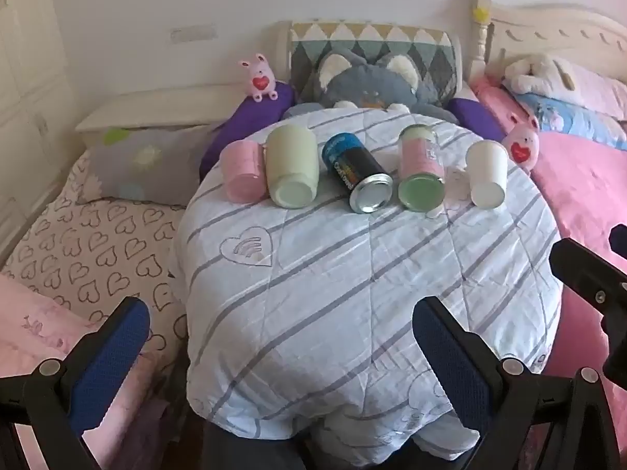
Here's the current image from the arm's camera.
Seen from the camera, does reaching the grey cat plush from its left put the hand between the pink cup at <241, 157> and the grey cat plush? yes
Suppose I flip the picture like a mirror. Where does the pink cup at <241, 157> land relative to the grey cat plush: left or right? right
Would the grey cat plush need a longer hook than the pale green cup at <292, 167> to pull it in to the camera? yes
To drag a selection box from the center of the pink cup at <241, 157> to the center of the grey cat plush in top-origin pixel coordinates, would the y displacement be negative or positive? negative
